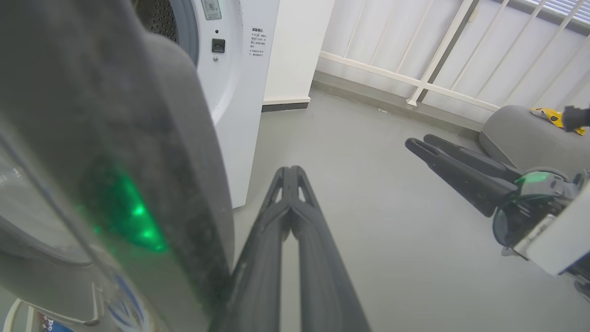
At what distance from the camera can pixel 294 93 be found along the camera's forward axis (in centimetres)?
132.2

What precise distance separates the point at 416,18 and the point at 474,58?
41.2 centimetres

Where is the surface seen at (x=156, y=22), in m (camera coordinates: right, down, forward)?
(-0.208, -0.209, 0.339)

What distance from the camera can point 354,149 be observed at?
1.160m

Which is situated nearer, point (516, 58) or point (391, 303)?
point (391, 303)

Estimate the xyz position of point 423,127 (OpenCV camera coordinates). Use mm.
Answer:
(896, -221, 1531)

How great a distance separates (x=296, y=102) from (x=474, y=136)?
1.165 m

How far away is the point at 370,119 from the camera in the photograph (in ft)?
4.853

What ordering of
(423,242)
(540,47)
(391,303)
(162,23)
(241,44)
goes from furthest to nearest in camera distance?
(540,47) → (423,242) → (391,303) → (241,44) → (162,23)

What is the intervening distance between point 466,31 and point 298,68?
3.190ft

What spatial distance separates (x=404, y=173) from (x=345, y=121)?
465 millimetres

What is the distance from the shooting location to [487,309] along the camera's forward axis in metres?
0.634

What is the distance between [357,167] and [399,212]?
10.60 inches

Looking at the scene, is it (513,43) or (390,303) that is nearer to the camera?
(390,303)

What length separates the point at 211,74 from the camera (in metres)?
0.417

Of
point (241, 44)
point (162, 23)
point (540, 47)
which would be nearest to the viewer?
point (162, 23)

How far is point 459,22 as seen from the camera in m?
1.188

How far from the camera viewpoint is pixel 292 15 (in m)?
1.024

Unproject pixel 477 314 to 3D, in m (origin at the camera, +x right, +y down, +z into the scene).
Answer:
(0.533, 0.446, 0.617)

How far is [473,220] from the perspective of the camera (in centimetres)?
92.5

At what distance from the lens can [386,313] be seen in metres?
0.571

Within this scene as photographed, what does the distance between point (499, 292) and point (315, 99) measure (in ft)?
4.239
